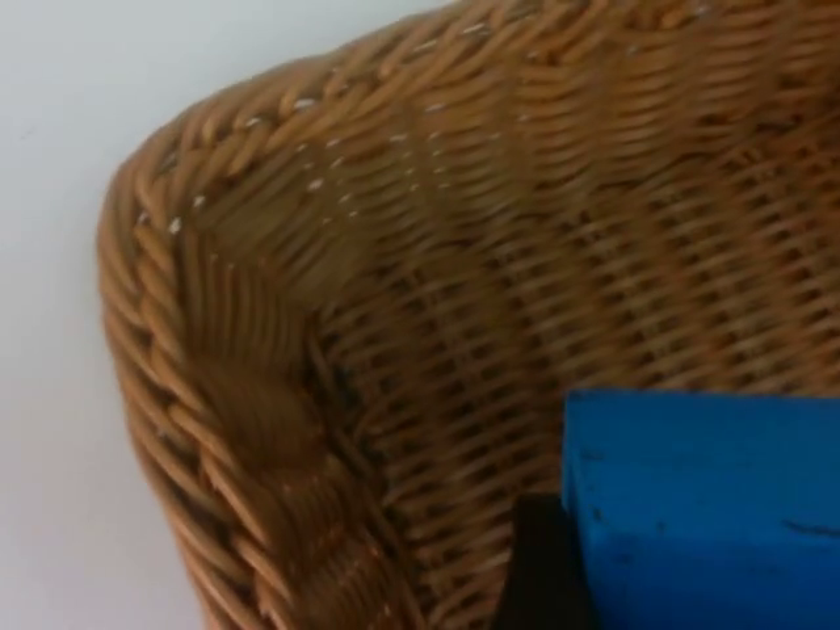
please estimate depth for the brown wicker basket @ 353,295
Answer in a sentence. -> It's about 19.9 cm away.
